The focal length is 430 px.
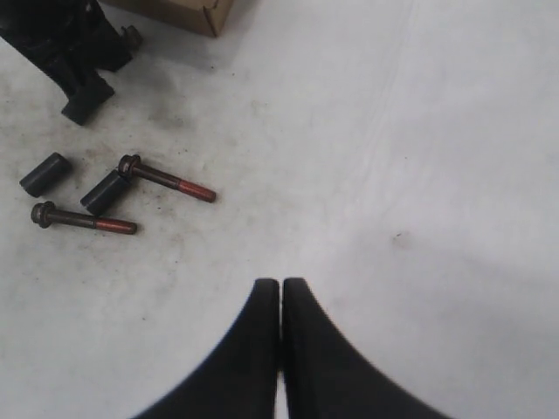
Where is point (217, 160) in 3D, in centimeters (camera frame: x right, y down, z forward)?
(-4.9, -2.3, 33.0)

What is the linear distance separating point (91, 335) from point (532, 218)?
327 millimetres

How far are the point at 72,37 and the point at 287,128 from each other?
0.156m

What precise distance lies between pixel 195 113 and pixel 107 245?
0.121 m

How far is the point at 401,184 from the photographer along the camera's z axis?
12.56 inches

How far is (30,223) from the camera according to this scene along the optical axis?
0.327m

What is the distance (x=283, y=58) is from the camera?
34.4 centimetres

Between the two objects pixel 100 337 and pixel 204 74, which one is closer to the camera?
pixel 100 337

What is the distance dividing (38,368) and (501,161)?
366 mm

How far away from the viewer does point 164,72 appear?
13.64 inches

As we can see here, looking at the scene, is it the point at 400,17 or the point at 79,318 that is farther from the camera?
the point at 400,17

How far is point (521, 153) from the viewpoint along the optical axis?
31.9cm

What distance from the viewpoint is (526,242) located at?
306 millimetres

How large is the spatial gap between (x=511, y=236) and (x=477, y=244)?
0.98 inches

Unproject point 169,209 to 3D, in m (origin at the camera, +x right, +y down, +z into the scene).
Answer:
(-0.084, 0.014, 0.324)

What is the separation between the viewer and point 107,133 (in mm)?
338

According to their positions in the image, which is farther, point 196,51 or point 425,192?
point 196,51

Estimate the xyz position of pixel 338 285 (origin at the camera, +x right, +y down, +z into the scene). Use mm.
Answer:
(42, 69, 306)

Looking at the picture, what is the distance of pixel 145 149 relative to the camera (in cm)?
33.4

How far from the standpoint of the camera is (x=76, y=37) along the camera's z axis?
26.6 centimetres

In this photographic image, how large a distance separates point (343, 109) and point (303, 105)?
32 mm
